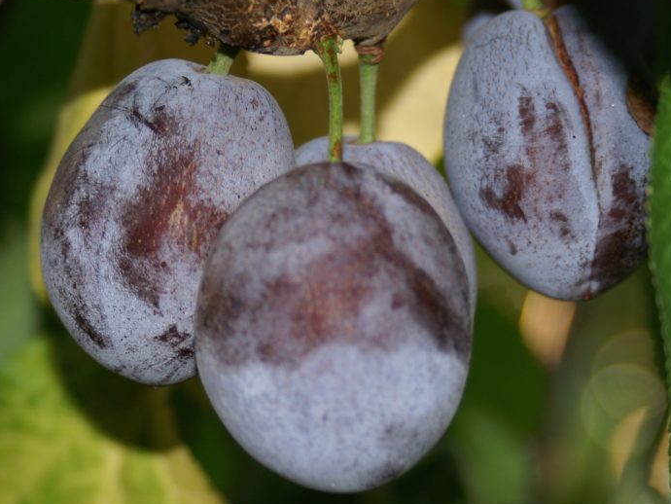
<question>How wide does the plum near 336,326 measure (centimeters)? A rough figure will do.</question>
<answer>4 centimeters</answer>
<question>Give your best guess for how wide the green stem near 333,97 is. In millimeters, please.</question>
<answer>2 millimeters</answer>
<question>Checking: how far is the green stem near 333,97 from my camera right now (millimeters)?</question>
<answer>227 millimeters</answer>
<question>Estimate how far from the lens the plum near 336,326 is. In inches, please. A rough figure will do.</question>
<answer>8 inches</answer>
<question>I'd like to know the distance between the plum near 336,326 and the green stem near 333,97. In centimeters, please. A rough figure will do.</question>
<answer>4 centimeters</answer>
